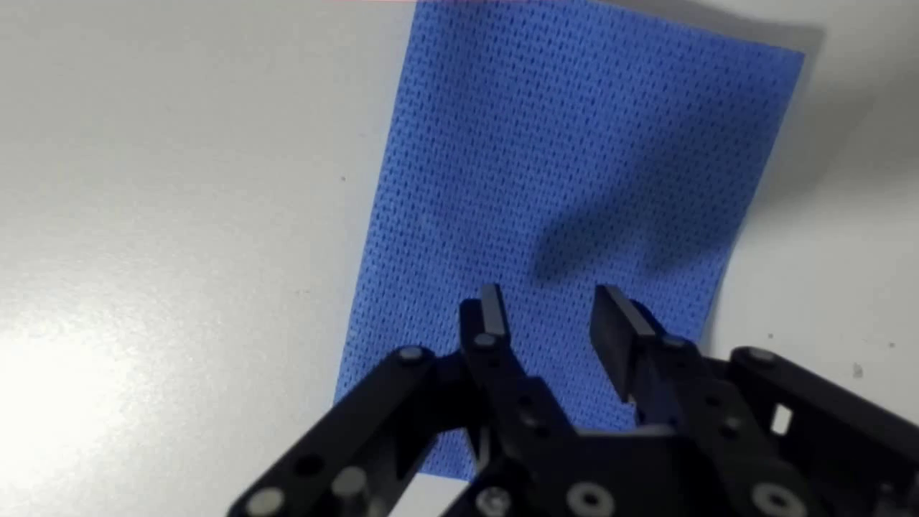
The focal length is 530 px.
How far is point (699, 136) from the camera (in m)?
0.187
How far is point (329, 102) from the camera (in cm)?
19.0
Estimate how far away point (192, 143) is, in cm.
19.3
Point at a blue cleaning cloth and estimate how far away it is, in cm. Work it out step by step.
Location: (589, 113)
Endpoints: (379, 181), (728, 254)
Apparent size = sqrt((728 - 379)**2 + (254 - 181)**2) = 357 px
Actual size ~ 13.3 cm
Depth = focal length * actual size / apparent size = 530 * 13.3 / 357 = 19.7 cm
